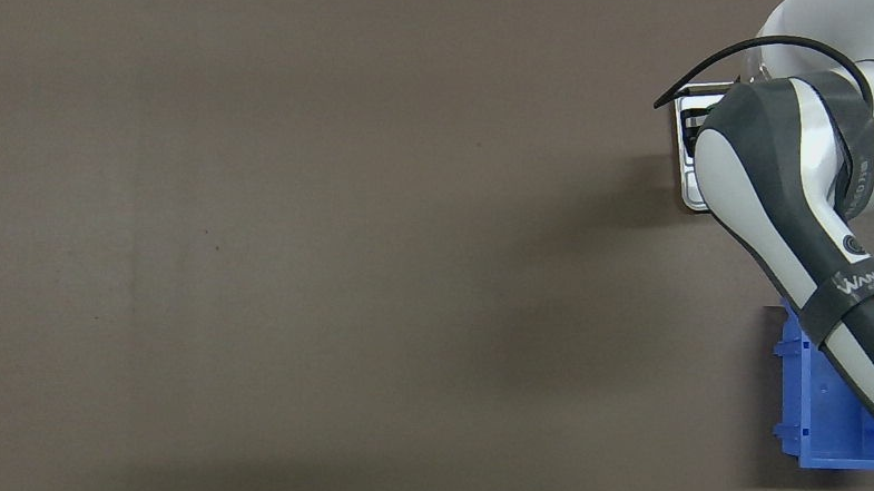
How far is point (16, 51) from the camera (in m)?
0.882
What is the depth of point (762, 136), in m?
0.446
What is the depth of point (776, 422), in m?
0.833
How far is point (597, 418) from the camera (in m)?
0.844
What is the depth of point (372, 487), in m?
0.838
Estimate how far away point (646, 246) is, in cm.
86.0
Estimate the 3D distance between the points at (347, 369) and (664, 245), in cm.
38.2
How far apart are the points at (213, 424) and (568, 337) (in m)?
0.405
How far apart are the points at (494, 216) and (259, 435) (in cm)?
35.9
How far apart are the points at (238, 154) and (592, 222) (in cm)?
41.2
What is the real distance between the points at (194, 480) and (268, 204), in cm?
31.9
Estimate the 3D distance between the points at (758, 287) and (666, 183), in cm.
15.7
